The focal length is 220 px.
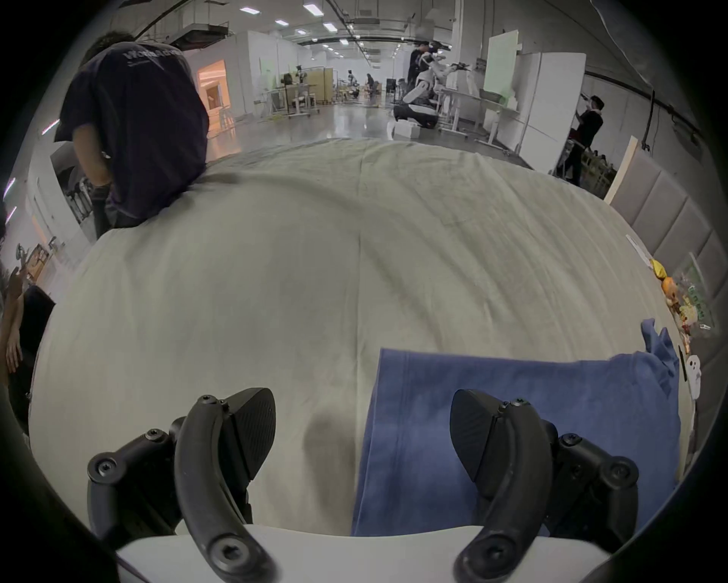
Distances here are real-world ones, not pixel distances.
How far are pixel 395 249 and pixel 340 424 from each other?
19.0 centimetres

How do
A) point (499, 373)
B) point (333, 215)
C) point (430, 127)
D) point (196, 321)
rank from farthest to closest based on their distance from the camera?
point (430, 127) → point (333, 215) → point (196, 321) → point (499, 373)

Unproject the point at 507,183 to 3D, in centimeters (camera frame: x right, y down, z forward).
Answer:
(35.3, -27.0, 41.4)

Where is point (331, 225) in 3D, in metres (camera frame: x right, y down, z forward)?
(-0.043, -0.088, 0.276)

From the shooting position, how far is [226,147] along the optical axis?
269.0 centimetres

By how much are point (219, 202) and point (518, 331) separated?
51.9cm

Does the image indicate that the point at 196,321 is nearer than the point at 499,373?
No

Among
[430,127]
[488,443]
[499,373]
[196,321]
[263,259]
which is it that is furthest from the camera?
[430,127]

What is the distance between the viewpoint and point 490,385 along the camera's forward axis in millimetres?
142

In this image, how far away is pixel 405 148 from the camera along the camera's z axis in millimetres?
509

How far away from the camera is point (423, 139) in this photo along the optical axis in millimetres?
2233

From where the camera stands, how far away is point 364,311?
198 mm

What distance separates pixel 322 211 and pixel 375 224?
8.4 cm

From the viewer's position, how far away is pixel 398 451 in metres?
0.120

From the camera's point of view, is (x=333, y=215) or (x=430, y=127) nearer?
(x=333, y=215)

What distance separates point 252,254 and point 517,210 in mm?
458

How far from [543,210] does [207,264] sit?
2.077 feet

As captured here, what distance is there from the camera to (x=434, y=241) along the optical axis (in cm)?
25.9

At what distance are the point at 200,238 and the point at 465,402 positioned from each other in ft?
1.274

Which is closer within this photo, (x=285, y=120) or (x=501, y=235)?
(x=501, y=235)

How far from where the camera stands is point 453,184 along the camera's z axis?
37.0 centimetres

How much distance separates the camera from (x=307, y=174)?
0.385 metres

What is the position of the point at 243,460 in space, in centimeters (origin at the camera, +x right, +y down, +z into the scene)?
(-4.9, 6.8, 6.1)
